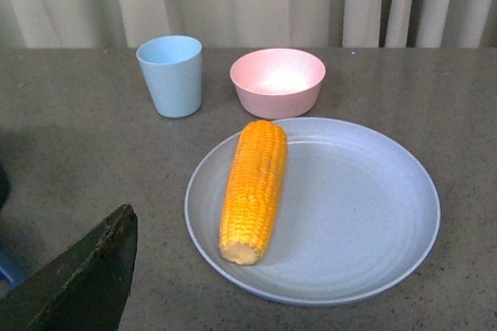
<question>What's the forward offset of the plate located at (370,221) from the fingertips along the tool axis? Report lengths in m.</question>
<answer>About 0.220 m along the axis.</answer>
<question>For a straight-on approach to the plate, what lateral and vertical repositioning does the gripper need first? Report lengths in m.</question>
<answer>0.071 m right and 0.212 m down to line up with the plate.</answer>
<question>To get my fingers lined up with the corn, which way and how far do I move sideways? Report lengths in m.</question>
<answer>My estimate is 0.031 m left.</answer>
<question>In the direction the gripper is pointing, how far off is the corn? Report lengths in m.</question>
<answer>Roughly 0.218 m.</answer>
